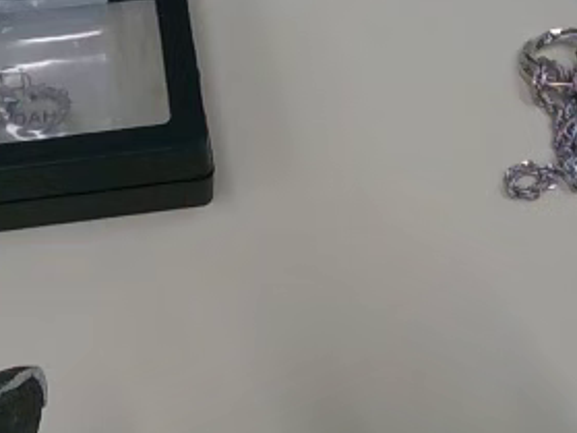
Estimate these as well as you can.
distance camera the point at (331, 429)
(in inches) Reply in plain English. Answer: In this image, the depth of the point at (331, 429) is roughly 5.8in.
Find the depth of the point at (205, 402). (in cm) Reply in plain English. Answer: In this image, the depth of the point at (205, 402) is roughly 14.9cm.
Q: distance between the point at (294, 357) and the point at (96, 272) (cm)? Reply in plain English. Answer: Straight-line distance, the point at (294, 357) to the point at (96, 272): 4.4cm.
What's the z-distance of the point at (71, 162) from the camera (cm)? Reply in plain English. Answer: Looking through the camera, the point at (71, 162) is about 15.5cm away.
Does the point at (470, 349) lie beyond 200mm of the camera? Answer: No.
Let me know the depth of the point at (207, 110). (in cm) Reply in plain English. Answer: From the viewpoint of this photo, the point at (207, 110) is 18.8cm away.
